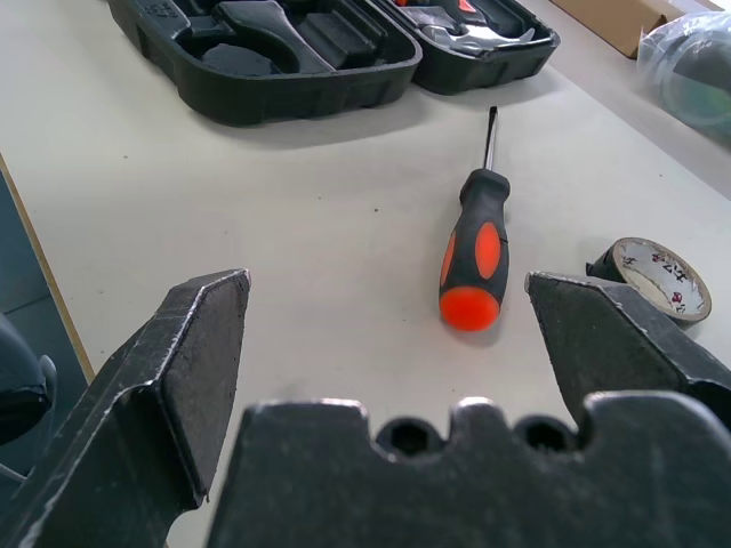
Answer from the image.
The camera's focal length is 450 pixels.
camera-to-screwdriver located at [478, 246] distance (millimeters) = 184
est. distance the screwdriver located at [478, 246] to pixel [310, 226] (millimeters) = 69
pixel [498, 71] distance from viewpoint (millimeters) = 305
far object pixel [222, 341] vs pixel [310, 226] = pixel [310, 226]
